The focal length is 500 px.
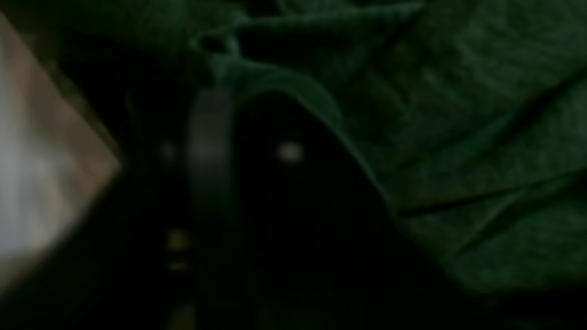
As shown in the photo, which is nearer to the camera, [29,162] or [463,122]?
[463,122]

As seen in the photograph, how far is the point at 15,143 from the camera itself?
18.2 cm

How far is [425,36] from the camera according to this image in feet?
0.411

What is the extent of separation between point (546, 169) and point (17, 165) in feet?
0.572

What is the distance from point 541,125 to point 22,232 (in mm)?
174

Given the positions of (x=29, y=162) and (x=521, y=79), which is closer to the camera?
(x=521, y=79)

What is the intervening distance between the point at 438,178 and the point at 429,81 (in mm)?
25

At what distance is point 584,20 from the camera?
0.126m

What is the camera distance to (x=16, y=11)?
0.183 m

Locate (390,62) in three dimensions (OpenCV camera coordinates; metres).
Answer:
(0.024, -0.026, 0.129)

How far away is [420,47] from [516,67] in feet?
0.076

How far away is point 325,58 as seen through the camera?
132 mm

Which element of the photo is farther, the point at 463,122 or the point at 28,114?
the point at 28,114

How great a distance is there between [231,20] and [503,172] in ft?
0.261

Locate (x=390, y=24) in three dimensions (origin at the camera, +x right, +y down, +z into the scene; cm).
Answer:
(2.3, -3.5, 12.6)

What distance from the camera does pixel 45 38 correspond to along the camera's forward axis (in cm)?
18.4

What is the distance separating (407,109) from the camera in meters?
0.130

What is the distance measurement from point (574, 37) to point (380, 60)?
0.045 m

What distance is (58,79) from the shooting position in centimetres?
18.3

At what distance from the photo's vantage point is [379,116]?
132 millimetres

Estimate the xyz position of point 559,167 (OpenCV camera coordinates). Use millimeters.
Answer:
(64, 1, 129)
